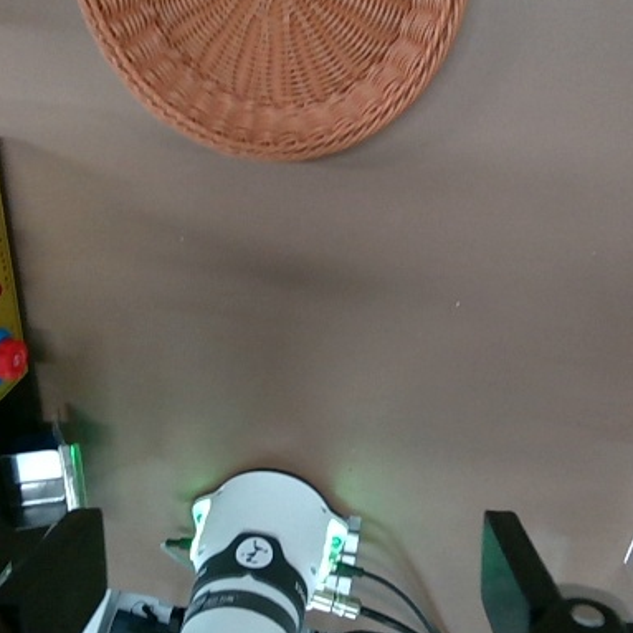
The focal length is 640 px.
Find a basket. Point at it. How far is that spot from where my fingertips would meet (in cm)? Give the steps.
Where the fingertips would meet: pixel (299, 519), depth ≈ 16.3 cm
Basket: pixel (271, 9), depth ≈ 51.2 cm
Ahead = object depth - fingertip depth = 51.2 - 16.3 = 34.9 cm
Right of the fingertips ≈ -4.8 cm
Down from the fingertips ≈ -29.7 cm
Total distance = sqrt(ahead^2 + right^2 + down^2) = sqrt(34.9^2 + (-4.8)^2 + (-29.7)^2) = 46.1 cm
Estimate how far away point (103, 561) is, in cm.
15.5
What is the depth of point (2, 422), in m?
0.670
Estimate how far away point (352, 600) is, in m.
0.807
